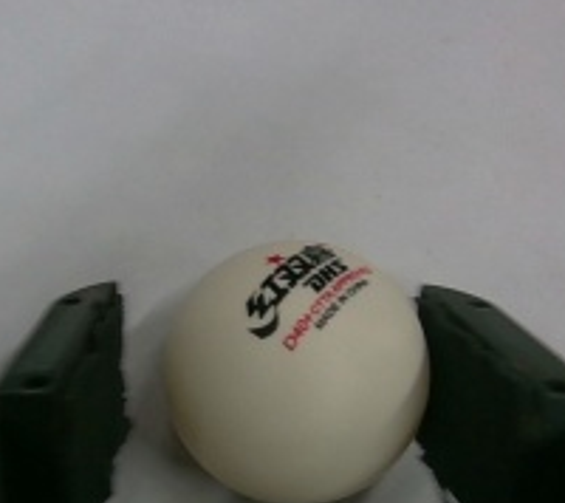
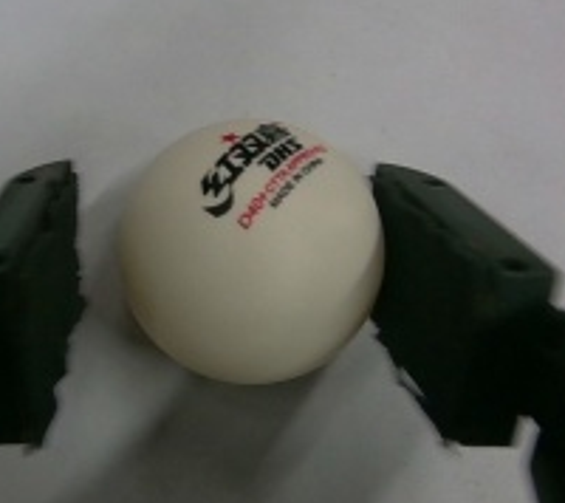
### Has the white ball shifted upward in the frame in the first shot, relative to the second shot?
no

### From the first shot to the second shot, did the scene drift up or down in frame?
up

